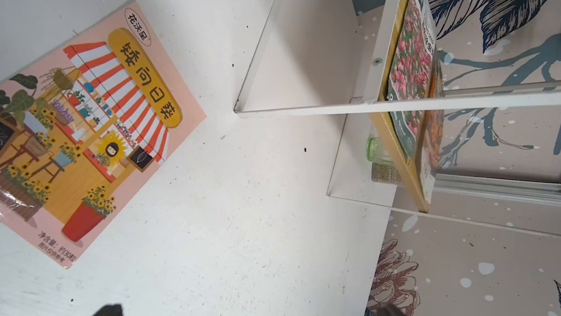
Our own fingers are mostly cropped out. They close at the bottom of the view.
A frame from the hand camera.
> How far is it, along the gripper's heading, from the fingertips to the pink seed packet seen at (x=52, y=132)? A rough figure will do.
About 12 cm
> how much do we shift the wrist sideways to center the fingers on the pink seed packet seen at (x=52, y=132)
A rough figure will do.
Left: 14 cm
